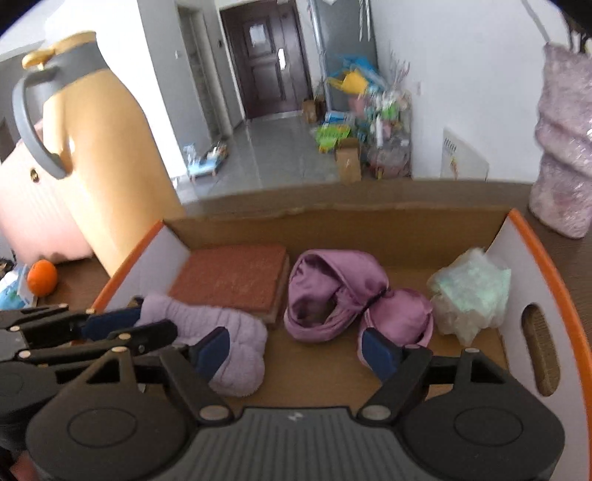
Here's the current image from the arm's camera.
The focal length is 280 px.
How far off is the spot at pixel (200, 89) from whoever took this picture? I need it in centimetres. 277 cm
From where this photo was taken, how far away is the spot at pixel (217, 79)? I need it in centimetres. 302 cm
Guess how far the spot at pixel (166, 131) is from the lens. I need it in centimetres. 219 cm
